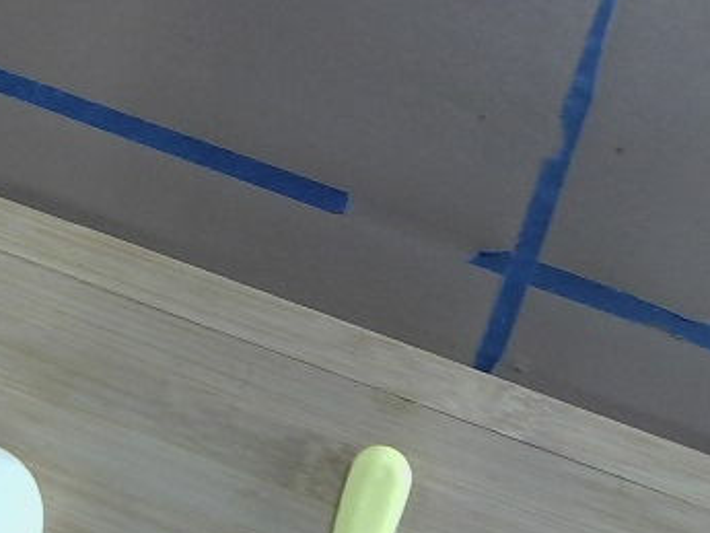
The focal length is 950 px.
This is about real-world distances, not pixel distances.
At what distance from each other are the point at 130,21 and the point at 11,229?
99mm

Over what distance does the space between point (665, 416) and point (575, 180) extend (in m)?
0.10

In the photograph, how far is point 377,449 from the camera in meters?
0.35

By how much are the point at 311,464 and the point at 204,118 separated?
0.470 feet

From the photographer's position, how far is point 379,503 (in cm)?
34.9

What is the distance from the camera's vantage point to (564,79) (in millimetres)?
381

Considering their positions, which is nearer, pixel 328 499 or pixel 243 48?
pixel 328 499

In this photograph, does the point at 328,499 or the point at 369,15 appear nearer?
the point at 328,499

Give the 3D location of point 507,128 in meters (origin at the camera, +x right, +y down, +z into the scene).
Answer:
(0.060, -0.055, 0.381)

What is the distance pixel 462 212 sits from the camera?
1.243ft

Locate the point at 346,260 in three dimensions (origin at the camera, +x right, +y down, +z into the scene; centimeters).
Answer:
(-0.3, -0.3, 37.8)

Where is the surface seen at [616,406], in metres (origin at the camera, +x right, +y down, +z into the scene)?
(0.099, 0.053, 0.374)

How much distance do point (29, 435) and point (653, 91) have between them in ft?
0.91

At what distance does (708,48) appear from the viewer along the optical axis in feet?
1.25

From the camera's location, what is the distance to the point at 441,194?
37.9 centimetres

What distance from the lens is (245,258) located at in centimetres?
37.9

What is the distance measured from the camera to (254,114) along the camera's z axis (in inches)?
15.06

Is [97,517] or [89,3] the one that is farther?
[89,3]

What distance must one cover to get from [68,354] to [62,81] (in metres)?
0.11

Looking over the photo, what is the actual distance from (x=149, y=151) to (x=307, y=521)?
15.8 cm

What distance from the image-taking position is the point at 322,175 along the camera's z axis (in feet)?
1.25
